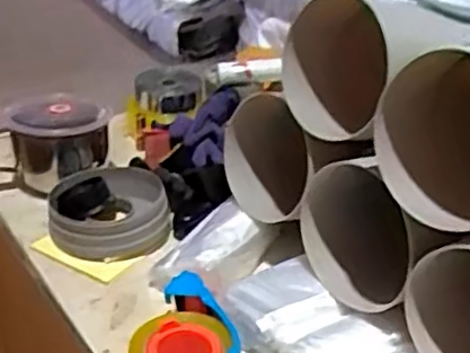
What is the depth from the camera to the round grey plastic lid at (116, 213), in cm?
91.4
